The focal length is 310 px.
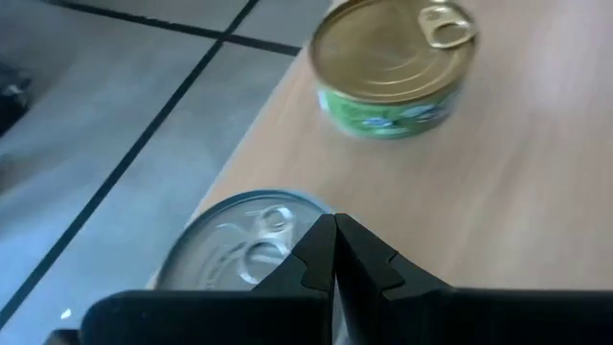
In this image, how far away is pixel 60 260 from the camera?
4.578 ft

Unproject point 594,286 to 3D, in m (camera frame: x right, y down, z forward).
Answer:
(0.111, 0.043, 0.119)

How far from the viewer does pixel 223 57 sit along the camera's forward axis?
182.2 centimetres

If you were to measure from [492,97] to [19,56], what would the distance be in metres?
3.383

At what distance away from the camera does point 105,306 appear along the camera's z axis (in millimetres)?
35

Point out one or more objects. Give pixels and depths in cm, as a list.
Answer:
- silver-lidded tin [240,251]: 12.8 cm
- gold tin [395,67]: 15.5 cm

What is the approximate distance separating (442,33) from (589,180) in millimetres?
97

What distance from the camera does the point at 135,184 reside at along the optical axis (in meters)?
1.512

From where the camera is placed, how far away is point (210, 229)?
0.134 metres

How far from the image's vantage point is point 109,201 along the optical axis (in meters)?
1.500

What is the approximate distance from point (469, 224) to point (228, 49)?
6.410 ft

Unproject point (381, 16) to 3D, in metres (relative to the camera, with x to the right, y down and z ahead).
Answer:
(0.041, -0.088, 0.171)

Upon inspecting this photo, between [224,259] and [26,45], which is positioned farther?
[26,45]

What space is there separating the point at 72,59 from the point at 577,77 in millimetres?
2875

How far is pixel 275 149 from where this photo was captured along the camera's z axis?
184 mm

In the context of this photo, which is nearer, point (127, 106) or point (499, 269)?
point (499, 269)

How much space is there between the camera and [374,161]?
6.53 inches

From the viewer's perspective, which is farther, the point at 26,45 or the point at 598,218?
the point at 26,45
